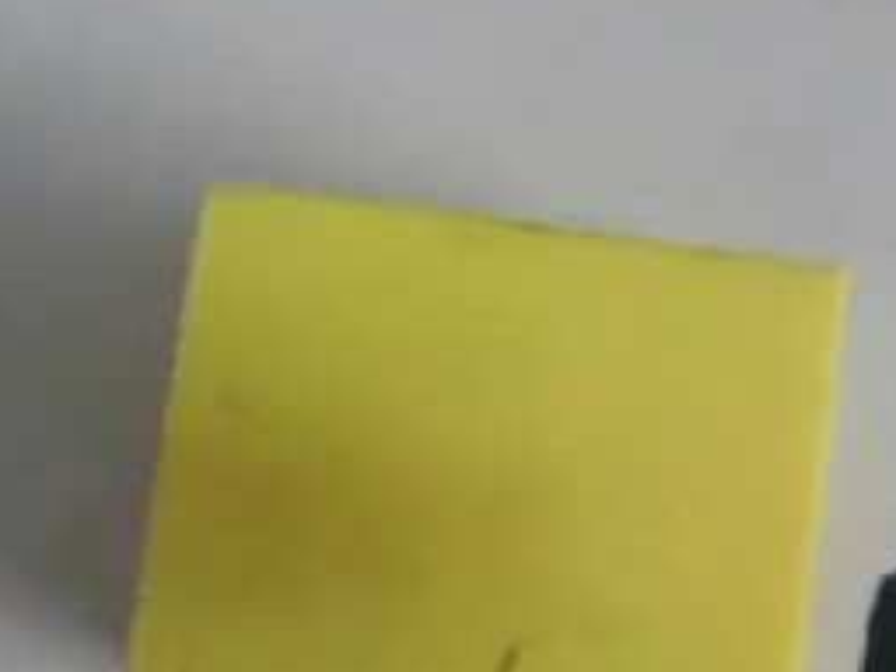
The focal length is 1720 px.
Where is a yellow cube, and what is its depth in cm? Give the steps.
Position in the image: (467, 642)
Edges: (151, 523), (803, 616)
Span in the image = √((803 − 151)² + (616 − 523)²) = 659 px
True span ≈ 5.9 cm
Depth = focal length × true span / span in the image = 1720 × 5.9 / 659 = 15.4 cm
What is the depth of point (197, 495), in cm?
16.2
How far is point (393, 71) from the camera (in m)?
0.224
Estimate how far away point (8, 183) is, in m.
0.235
